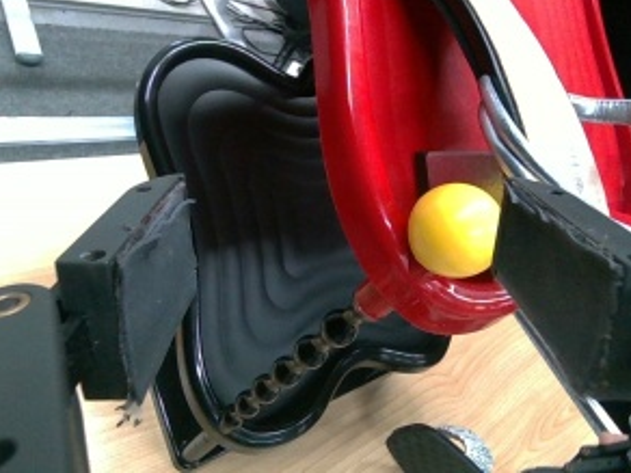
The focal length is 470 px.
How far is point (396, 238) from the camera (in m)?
0.167
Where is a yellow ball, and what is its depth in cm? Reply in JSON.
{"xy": [454, 219], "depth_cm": 15.0}
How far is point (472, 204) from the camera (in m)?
0.152
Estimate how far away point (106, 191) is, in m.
0.499
